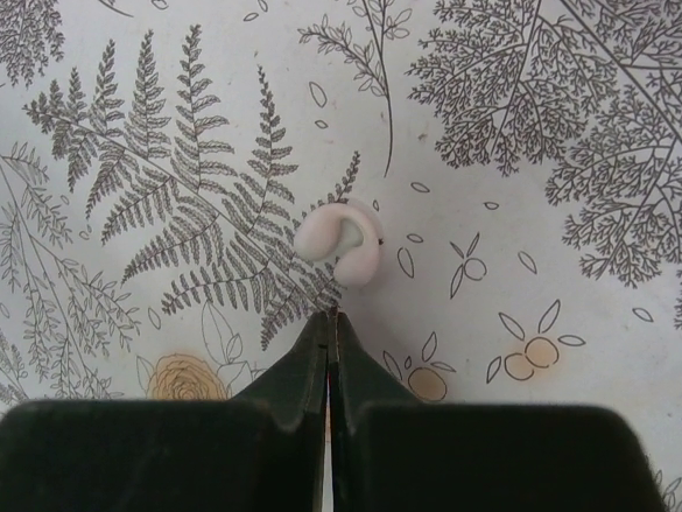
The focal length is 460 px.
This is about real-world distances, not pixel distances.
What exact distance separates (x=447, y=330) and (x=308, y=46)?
3.89 inches

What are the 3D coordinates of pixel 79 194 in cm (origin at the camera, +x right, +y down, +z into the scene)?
(-10.7, -2.5, 18.4)

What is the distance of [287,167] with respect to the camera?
152mm

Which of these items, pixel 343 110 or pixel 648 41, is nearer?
pixel 648 41

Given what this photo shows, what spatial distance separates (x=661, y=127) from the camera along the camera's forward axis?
117 mm

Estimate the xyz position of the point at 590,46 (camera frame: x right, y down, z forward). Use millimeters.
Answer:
(64, -54, 119)

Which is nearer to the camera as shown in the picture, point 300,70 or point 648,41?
point 648,41

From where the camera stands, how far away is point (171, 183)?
0.169m

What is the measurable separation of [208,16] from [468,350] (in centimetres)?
13.8

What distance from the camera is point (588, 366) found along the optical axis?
13.2 centimetres

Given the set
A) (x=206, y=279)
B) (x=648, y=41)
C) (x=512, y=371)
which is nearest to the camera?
(x=648, y=41)

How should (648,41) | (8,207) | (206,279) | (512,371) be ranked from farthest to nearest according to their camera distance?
(8,207) > (206,279) > (512,371) > (648,41)

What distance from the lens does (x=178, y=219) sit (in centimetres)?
17.1

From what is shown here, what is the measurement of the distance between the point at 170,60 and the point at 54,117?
61 millimetres

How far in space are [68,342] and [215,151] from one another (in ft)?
0.383

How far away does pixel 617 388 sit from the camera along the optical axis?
0.131 meters

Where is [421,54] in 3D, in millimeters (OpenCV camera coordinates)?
(23, -58, 133)

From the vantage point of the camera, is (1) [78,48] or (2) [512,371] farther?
(1) [78,48]

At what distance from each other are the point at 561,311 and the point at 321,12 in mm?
114

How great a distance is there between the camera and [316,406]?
0.078 meters

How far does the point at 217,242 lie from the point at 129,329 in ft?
0.196

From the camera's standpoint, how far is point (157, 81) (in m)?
0.163

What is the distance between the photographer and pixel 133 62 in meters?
0.165
